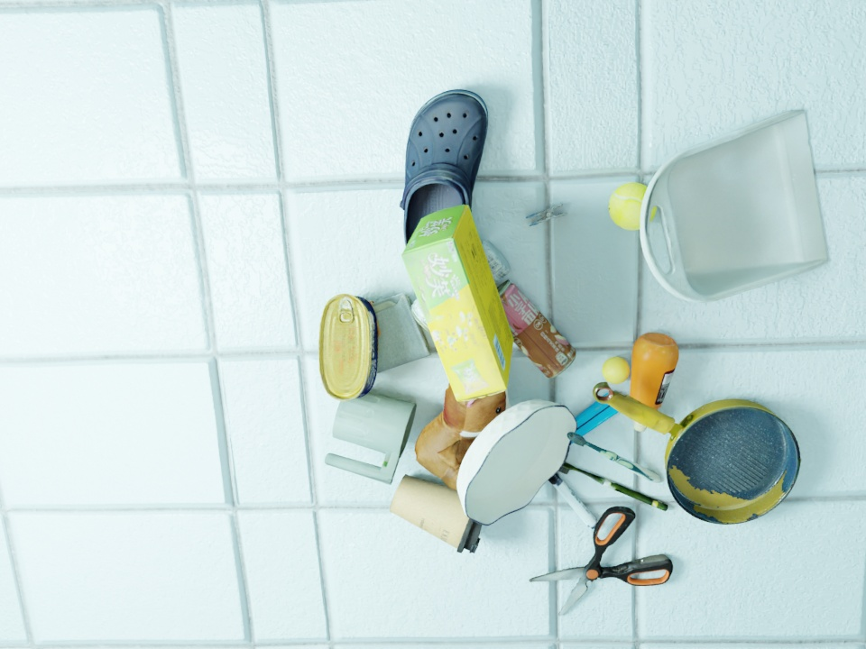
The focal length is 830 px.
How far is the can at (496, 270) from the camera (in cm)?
116.6
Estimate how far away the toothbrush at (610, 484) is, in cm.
126.7
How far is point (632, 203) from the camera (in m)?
1.095
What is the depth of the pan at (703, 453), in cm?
118.9
